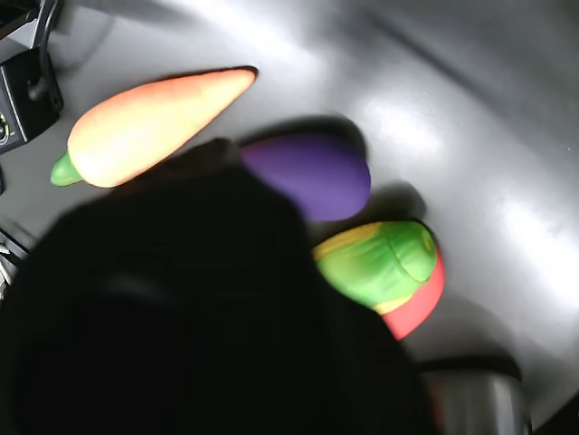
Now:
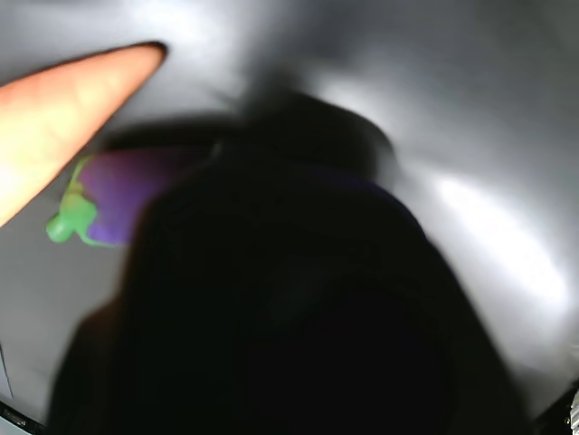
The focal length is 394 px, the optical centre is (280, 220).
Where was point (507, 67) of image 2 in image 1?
[477, 82]
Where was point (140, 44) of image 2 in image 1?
[241, 68]
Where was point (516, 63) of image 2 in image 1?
[483, 79]
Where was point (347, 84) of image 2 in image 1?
[369, 97]
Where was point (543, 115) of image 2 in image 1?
[510, 115]
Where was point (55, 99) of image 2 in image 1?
[188, 97]
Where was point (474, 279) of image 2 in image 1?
[473, 242]
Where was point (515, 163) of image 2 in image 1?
[491, 150]
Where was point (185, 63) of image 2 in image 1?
[270, 82]
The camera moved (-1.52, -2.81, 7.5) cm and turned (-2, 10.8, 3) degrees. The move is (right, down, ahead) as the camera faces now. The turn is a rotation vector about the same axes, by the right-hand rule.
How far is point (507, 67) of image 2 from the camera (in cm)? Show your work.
Same point in image 1: (477, 82)
Lens distortion: too large to triangulate
Estimated depth: about 10.7 cm
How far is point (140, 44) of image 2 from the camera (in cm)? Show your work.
Same point in image 1: (241, 68)
Lens distortion: too large to triangulate
Estimated depth: about 10.8 cm
